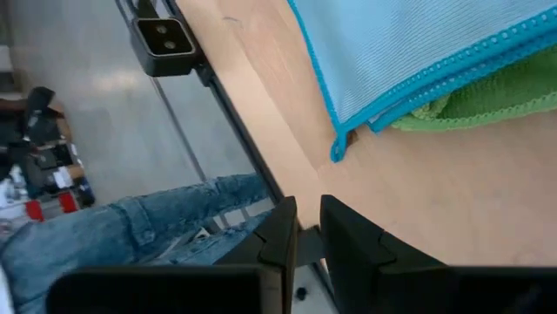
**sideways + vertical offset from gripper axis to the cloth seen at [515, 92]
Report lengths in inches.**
Adjust 3.1 inches to the right and 1.7 inches up.

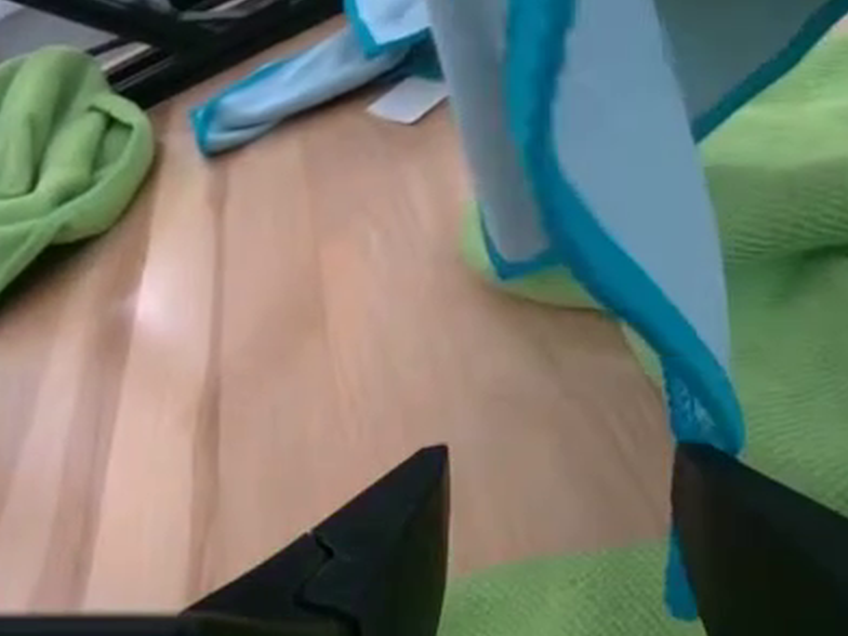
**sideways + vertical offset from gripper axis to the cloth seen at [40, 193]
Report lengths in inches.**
Adjust 10.4 inches to the left and 0.2 inches up.

